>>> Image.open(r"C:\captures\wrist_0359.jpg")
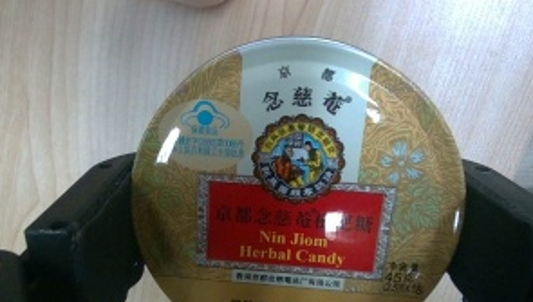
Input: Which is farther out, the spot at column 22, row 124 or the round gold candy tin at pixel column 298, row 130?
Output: spot at column 22, row 124
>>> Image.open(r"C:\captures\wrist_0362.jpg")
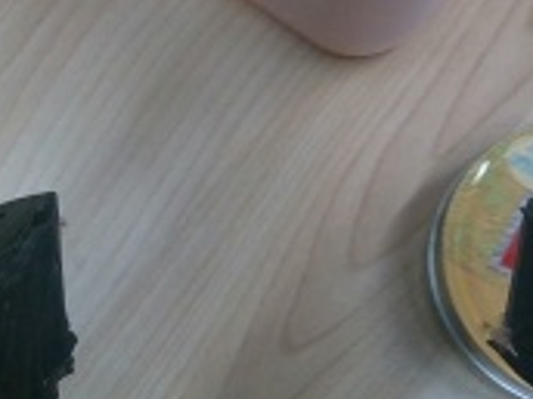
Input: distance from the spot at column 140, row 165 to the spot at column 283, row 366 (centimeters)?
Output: 6.9
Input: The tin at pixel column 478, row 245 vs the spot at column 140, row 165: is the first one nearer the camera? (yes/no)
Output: yes
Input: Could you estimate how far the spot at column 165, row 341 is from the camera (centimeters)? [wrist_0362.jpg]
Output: 17.8
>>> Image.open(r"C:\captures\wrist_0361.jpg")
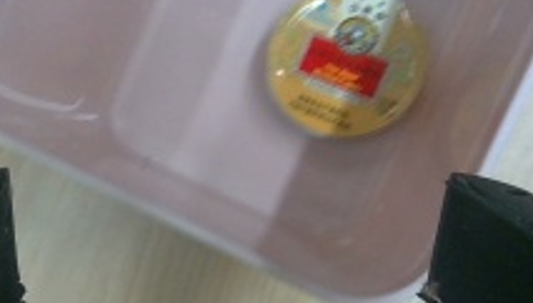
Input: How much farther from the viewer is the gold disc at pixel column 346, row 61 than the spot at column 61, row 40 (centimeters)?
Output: 6.4
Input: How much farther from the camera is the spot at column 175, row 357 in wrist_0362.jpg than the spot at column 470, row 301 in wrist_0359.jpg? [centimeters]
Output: 9.5
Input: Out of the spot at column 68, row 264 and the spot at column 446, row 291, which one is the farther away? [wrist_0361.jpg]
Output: spot at column 68, row 264
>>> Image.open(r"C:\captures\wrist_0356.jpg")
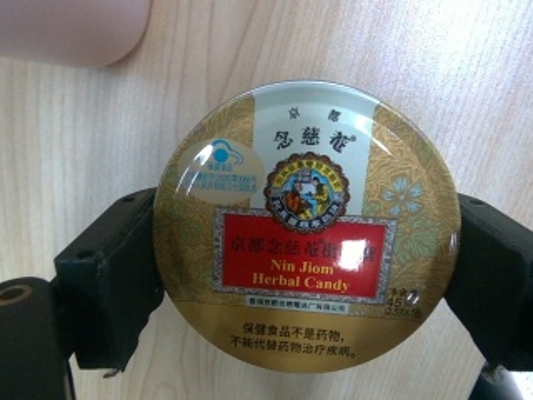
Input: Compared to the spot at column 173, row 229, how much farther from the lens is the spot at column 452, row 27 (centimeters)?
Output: 3.5
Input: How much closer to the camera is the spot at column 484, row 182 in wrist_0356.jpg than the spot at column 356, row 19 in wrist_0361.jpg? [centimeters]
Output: 14.8
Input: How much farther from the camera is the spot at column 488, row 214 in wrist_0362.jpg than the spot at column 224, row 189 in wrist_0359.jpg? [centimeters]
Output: 8.3
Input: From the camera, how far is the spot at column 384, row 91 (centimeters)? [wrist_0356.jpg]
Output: 12.4
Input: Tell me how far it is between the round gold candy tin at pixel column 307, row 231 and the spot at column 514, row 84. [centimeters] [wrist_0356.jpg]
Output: 9.5
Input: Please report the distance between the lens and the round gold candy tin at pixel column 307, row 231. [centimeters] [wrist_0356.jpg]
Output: 8.0
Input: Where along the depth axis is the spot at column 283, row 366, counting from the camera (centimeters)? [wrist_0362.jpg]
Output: 17.6
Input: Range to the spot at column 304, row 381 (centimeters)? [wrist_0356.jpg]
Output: 15.4
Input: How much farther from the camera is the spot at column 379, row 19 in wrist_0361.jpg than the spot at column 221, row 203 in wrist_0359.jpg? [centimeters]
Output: 19.5
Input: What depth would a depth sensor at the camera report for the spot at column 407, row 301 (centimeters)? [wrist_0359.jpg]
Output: 8.5
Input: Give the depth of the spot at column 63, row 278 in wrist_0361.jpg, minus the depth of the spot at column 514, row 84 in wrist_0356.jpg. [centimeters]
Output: 16.3
